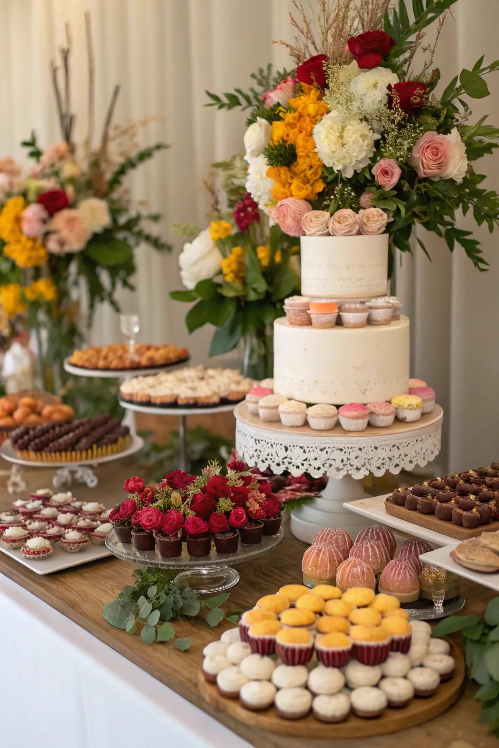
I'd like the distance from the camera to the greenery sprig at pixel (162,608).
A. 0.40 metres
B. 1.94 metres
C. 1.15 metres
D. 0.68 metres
B
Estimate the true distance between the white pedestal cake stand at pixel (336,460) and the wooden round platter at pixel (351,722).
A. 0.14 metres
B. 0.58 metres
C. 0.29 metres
B
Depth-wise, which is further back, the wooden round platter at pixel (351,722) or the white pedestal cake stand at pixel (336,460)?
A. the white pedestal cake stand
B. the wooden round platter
A
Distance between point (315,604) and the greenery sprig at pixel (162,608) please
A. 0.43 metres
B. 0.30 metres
B
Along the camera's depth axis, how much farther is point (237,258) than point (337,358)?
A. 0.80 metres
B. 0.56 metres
B
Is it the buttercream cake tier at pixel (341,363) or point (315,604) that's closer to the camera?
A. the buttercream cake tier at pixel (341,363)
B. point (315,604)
B
